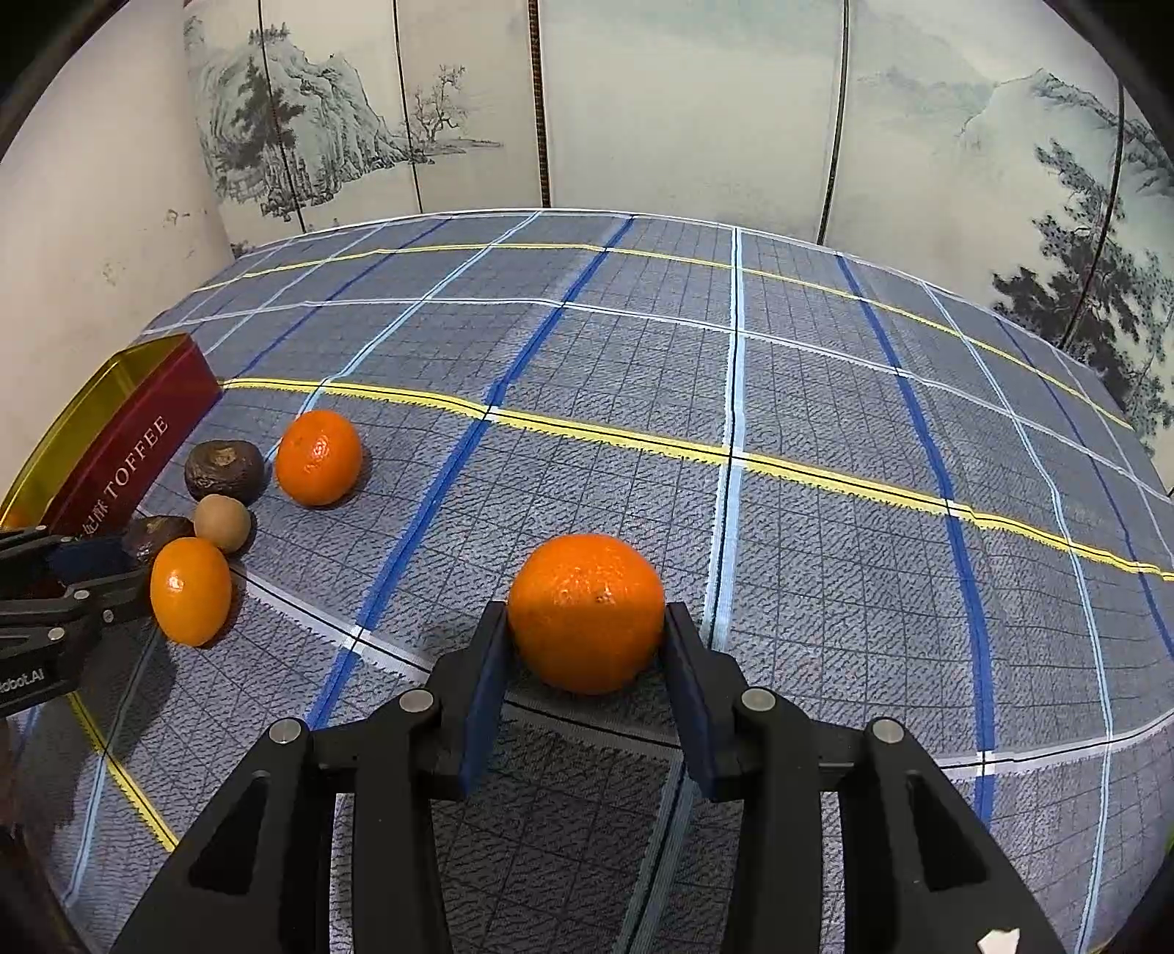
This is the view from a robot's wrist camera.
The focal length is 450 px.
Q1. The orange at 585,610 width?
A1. 3.7 centimetres

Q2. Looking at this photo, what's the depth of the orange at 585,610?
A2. 9.8 centimetres

